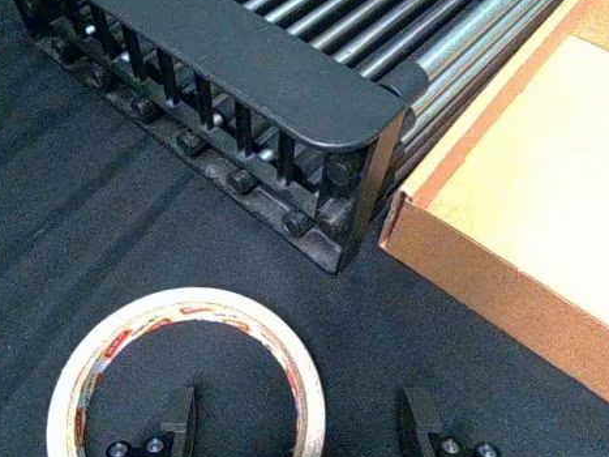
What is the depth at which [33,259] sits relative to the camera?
209mm

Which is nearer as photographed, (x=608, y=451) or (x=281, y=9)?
(x=608, y=451)

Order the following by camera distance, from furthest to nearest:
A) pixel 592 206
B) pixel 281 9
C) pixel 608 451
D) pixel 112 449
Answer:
pixel 281 9
pixel 592 206
pixel 608 451
pixel 112 449

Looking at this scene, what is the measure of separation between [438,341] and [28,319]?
0.160 m

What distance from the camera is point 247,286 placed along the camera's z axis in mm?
208

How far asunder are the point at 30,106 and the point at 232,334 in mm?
166

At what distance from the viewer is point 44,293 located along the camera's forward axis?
0.201 metres

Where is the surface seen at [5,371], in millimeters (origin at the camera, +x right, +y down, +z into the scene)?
(-110, 53, 182)

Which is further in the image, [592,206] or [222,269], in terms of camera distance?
[592,206]

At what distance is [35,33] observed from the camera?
0.916ft

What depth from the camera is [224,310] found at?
0.193 m

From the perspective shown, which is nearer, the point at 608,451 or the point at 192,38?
the point at 192,38

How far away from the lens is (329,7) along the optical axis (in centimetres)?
29.1

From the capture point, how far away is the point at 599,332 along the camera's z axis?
170 mm

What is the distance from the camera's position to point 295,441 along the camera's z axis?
17.4cm

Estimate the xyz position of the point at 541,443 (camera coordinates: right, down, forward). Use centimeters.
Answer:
(8.4, 7.6, 18.1)

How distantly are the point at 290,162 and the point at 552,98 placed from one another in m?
0.162

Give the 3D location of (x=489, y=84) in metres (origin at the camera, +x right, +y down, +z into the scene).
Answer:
(0.083, -0.065, 0.236)

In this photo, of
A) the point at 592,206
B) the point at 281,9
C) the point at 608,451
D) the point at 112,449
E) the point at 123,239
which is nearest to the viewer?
the point at 112,449

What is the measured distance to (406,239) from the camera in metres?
0.205

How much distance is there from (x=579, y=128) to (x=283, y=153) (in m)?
0.165

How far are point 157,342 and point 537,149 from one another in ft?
0.656

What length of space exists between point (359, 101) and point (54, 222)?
5.90 inches
